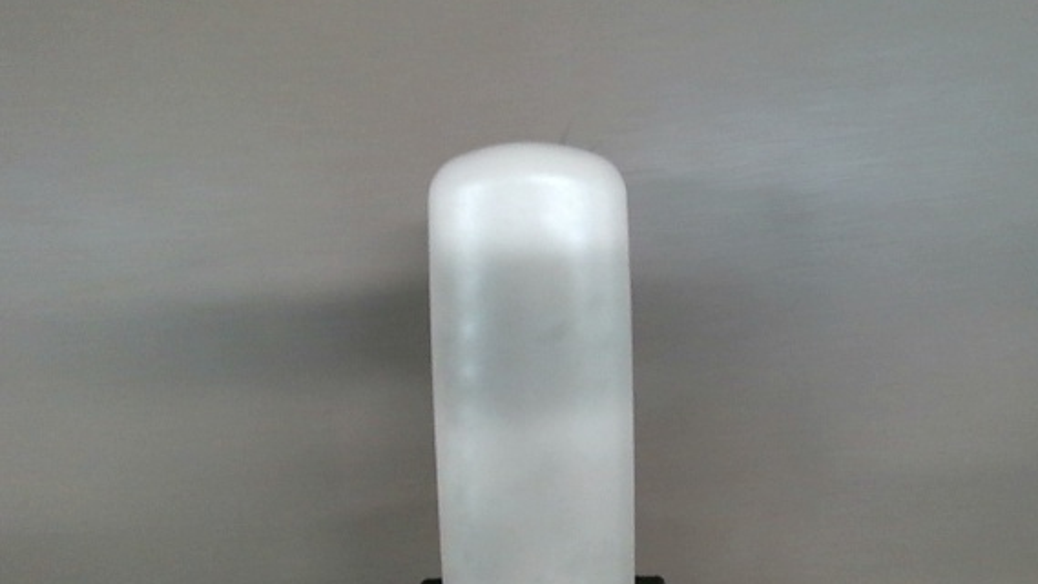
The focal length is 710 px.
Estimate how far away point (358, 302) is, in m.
0.219
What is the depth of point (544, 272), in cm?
12.2
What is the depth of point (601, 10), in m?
0.202
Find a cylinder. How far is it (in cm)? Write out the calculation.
Location: (529, 218)
Edges: (438, 470), (631, 466)
Size in pixels = sqrt((631 - 438)**2 + (470 - 466)**2) = 193 px
True size ~ 3.6 cm
Depth = focal length * true size / size in pixels = 710 * 3.6 / 193 = 13.2 cm
